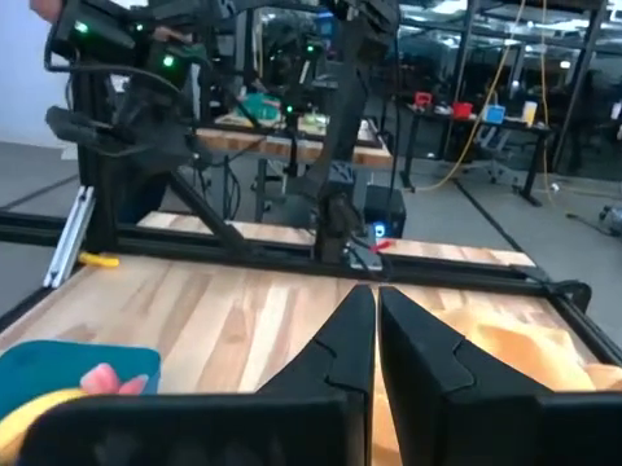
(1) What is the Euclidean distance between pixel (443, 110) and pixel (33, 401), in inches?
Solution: 156.3 inches
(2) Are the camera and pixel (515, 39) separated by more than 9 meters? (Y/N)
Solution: N
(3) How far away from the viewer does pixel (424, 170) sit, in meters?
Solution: 4.663 meters
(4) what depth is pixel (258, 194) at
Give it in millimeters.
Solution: 2869 millimeters
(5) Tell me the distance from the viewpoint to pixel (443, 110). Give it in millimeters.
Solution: 3823 millimeters
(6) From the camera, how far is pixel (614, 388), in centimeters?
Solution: 43.6 centimeters
